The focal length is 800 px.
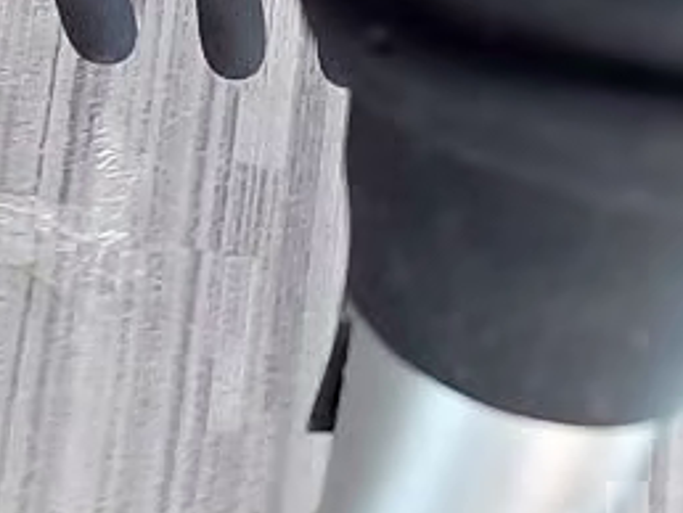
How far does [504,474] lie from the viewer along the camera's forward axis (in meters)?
0.07

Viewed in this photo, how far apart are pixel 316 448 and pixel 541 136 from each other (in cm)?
64.9

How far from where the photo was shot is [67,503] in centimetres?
58.9

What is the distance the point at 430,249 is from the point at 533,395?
0.01 metres

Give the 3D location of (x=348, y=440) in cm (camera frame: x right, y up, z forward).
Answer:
(0.1, -1.8, 7.9)

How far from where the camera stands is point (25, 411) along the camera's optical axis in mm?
577

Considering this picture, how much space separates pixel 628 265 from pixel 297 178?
0.63 m

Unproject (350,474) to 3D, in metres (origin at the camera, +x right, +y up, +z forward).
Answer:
(0.001, -0.021, 0.079)

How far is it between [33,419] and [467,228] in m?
0.58

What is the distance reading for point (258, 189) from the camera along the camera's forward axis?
2.166 ft

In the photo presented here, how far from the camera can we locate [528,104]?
0.169 ft

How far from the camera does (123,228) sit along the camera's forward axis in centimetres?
60.7

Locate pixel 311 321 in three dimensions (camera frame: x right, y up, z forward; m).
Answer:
(-0.025, -0.054, 0.678)

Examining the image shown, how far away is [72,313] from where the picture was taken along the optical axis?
0.59 meters

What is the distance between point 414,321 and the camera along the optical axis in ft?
0.22

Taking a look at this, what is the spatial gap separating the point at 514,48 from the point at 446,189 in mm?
11

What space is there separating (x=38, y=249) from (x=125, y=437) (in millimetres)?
154

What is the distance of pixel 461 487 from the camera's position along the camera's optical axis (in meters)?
0.07
